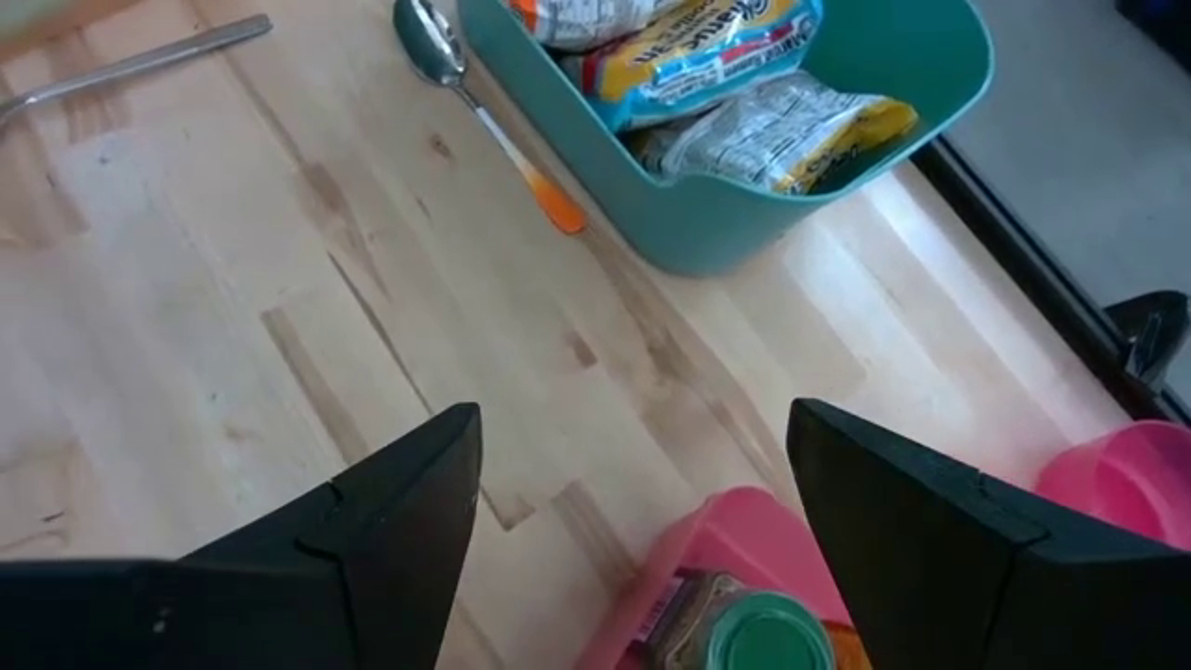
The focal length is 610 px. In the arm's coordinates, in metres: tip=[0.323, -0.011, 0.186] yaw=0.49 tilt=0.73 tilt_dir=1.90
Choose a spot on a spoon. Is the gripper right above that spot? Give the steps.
Spoon: pixel (436, 73)
Spot straight below the gripper: (557, 511)
Offset right in the picture ≈ -0.079 m
Offset up in the picture ≈ 0.243 m
Picture right, in the arm's axes = (cos(yaw), sin(yaw)) = (cos(0.49), sin(0.49)) = (0.882, 0.471)
Picture up, in the arm's axes = (-sin(yaw), cos(yaw)) = (-0.471, 0.882)
Move = offset right × picture right + offset up × picture up = -0.079 × (0.882, 0.471) + 0.243 × (-0.471, 0.882) = (-0.184, 0.177) m
New position = tip + move = (0.323, -0.011) + (-0.184, 0.177) = (0.139, 0.166) m
Length of the move = √((-0.184)² + 0.177²) = 0.255 m
Lined up (within 0.02 m)? 0.255 ≥ 0.02, so no
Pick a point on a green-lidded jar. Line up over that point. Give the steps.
Green-lidded jar: pixel (721, 626)
Spot straight below the gripper: (557, 511)
Offset right in the picture ≈ 0.043 m
Offset up in the picture ≈ -0.041 m
Picture right, in the arm's axes = (cos(yaw), sin(yaw)) = (cos(0.49), sin(0.49)) = (0.882, 0.471)
Picture up, in the arm's axes = (-sin(yaw), cos(yaw)) = (-0.471, 0.882)
Move = offset right × picture right + offset up × picture up = 0.043 × (0.882, 0.471) + (-0.041) × (-0.471, 0.882) = (0.057, -0.016) m
New position = tip + move = (0.323, -0.011) + (0.057, -0.016) = (0.380, -0.027) m
Length of the move = √(0.057² + (-0.016)²) = 0.059 m
Lined up already (within 0.02 m)? 0.059 ≥ 0.02, so no
